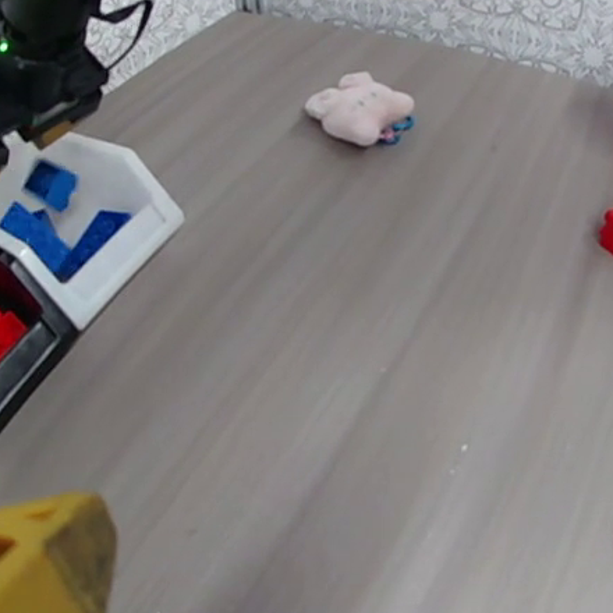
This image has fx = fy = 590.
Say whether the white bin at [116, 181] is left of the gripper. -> Yes
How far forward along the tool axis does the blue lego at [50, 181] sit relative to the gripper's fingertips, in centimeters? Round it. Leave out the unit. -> 36
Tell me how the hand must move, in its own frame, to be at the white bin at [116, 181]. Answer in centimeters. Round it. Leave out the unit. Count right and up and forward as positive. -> [-19, -6, 35]
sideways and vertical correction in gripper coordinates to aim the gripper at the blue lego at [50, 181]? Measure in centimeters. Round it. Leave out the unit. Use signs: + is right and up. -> [-26, -6]
